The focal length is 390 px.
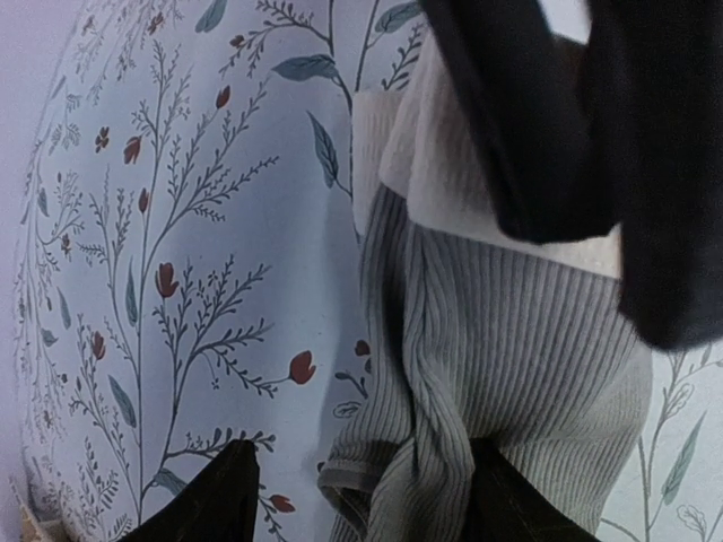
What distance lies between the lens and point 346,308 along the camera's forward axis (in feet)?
0.381

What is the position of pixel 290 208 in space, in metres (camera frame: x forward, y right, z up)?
(0.126, -0.022, 0.019)

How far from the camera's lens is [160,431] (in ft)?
0.497

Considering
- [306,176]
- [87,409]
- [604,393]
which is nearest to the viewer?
[604,393]

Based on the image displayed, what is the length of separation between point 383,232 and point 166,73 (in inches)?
5.97

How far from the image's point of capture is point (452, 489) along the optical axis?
0.079 metres

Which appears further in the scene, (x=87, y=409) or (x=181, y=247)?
(x=87, y=409)

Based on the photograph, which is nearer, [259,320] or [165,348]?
[259,320]

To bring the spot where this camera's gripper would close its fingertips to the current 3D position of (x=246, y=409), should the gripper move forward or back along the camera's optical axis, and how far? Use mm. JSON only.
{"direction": "forward", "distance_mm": 37}

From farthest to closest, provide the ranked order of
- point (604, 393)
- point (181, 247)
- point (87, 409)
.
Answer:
1. point (87, 409)
2. point (181, 247)
3. point (604, 393)

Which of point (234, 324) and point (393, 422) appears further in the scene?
point (234, 324)

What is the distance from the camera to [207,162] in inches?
5.62

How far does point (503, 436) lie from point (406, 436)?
0.024m

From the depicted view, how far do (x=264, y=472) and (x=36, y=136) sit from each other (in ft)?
1.059

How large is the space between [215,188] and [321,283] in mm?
60

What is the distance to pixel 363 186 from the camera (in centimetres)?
11.4

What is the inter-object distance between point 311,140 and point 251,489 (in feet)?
0.355

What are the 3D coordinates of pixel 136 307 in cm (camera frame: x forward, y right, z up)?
(15.9, -10.4, -2.0)

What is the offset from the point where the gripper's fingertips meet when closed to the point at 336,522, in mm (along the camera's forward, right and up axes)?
(21, -8, -39)

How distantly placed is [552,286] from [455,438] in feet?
0.133

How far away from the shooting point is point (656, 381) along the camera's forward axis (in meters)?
0.080

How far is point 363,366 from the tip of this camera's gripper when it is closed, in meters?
0.029

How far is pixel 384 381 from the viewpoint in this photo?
92 millimetres

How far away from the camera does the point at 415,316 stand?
8.2 cm

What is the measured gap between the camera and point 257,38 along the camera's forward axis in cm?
13.7

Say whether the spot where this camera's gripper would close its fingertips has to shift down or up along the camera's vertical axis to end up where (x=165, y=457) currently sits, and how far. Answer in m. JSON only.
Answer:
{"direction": "down", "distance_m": 0.039}

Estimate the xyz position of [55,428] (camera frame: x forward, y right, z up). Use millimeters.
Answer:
(205, -223, -120)
